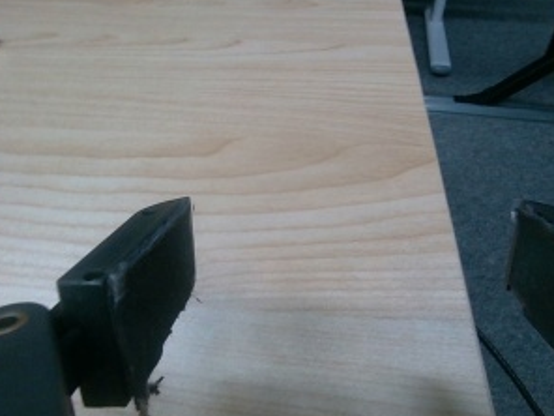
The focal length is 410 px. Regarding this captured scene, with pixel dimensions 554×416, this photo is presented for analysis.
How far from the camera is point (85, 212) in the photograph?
6.43 inches

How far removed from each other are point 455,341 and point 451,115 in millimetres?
1227

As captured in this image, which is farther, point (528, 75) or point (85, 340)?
point (528, 75)

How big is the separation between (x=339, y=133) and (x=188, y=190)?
0.07 metres

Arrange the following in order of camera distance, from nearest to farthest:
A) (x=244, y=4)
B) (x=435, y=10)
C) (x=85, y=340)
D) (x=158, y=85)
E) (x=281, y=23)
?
(x=85, y=340), (x=158, y=85), (x=281, y=23), (x=244, y=4), (x=435, y=10)

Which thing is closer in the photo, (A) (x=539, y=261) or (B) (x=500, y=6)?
(A) (x=539, y=261)

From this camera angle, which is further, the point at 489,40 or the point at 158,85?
the point at 489,40

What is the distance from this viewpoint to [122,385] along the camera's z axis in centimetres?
7.0

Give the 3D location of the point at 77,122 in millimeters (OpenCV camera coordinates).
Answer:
(-96, -41, 204)

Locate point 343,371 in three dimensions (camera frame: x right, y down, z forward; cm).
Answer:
(1.9, 4.7, 11.7)

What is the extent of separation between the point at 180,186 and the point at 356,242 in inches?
2.98

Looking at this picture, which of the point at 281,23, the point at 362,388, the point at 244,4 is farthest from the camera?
the point at 244,4

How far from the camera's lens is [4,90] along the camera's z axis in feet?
0.74

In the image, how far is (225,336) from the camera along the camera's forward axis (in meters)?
0.13

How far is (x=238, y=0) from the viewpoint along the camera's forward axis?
0.30m

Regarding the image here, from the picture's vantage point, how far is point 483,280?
820mm

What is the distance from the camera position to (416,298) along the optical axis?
13.1 cm

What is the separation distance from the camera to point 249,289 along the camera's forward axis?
0.14m

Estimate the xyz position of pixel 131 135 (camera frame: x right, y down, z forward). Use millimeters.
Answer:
(-67, -34, 195)

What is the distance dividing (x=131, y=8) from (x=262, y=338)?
0.881 ft

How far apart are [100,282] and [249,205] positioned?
10.1 cm

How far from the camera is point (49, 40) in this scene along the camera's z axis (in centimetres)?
26.4

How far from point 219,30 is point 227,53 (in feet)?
0.10
